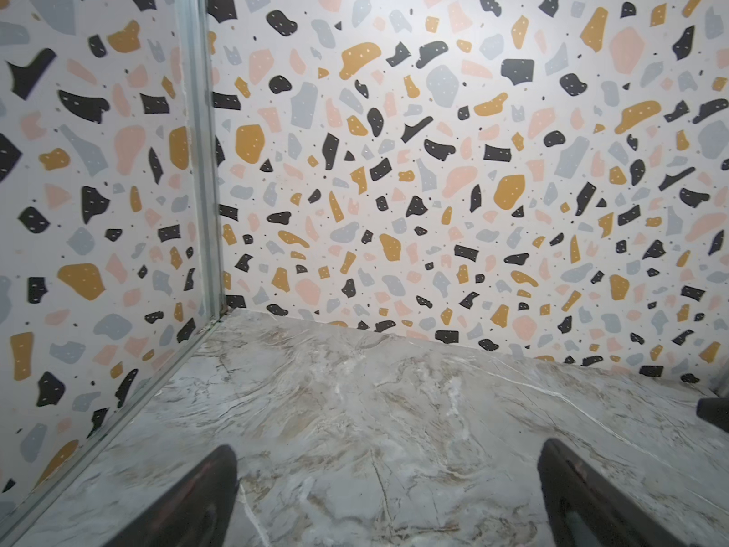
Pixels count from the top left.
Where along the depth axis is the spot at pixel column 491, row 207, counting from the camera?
0.597 m or so.
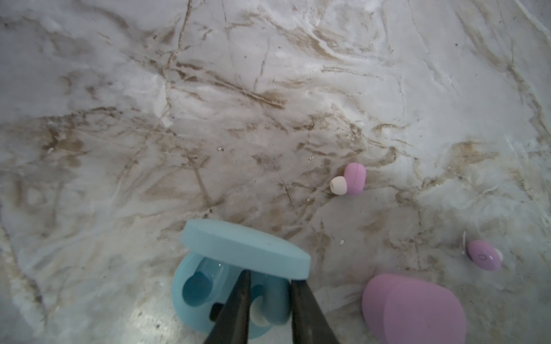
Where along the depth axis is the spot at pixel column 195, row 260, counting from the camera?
0.098 m or so.
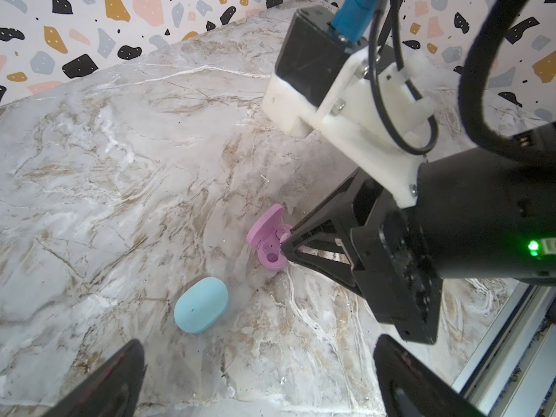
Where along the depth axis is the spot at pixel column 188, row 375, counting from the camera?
0.221 m or so.
